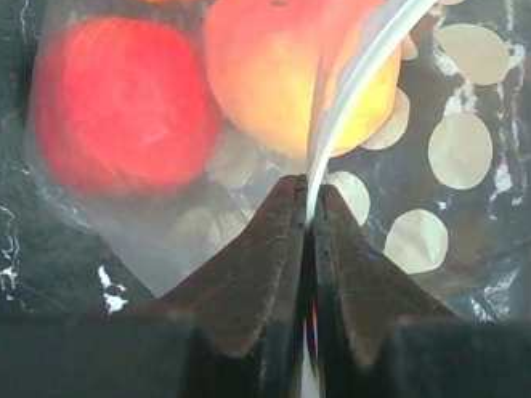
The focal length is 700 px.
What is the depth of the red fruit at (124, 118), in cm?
28.7
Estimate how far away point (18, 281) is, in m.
0.334
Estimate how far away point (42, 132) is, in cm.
29.1
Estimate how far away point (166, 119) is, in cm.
27.7
